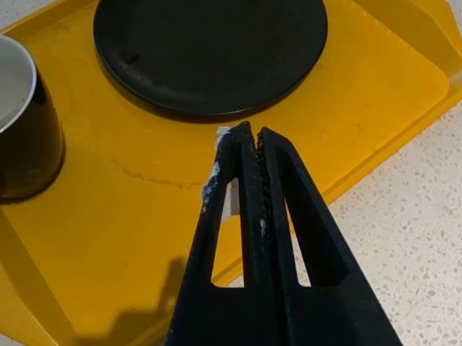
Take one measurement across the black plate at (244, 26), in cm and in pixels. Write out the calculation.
True size ≈ 20.1 cm
Edge pixels: (94, 37), (326, 21)
Size in pixels = sqrt((326 - 94)^2 + (37 - 21)^2) = 233 px
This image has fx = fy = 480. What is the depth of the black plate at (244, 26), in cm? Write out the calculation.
Distance from the camera = focal length * true size / size in pixels = 480 * 20.1 / 233 = 41.4 cm
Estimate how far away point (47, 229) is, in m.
0.342
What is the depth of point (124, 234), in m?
0.339
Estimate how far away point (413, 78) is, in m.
0.404
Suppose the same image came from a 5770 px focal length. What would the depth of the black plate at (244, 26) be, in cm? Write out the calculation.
Distance from the camera = focal length * true size / size in pixels = 5770 * 20.1 / 233 = 497.8 cm
